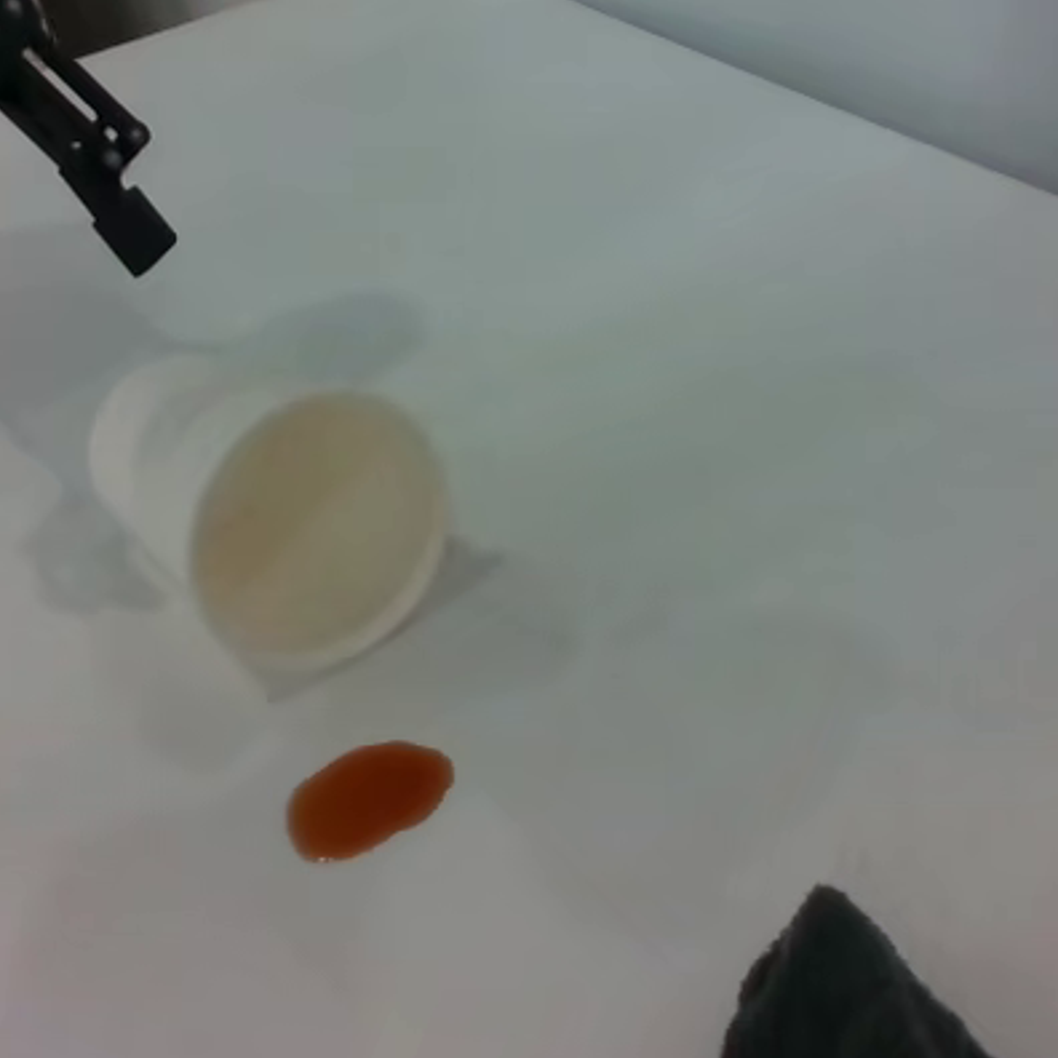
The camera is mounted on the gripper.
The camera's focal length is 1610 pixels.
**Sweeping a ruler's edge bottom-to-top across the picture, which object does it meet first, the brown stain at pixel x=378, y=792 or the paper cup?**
The brown stain

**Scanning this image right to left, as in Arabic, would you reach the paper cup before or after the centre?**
After

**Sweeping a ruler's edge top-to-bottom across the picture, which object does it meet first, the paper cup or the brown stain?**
The paper cup

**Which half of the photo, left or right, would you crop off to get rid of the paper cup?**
Left

